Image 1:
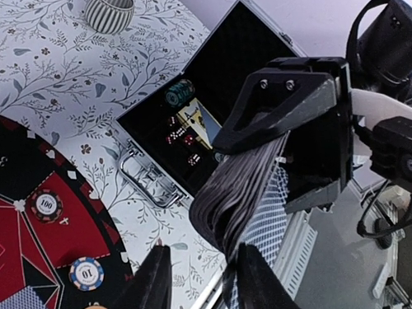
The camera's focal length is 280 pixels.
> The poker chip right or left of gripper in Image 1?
Left.
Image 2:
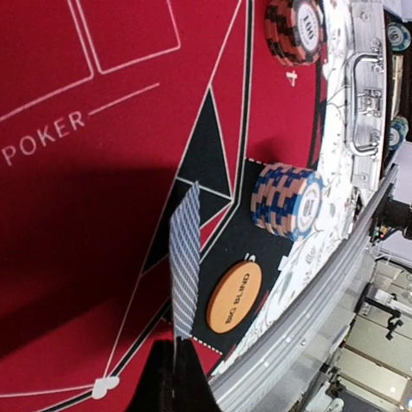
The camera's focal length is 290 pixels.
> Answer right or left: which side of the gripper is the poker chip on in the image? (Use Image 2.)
Right.
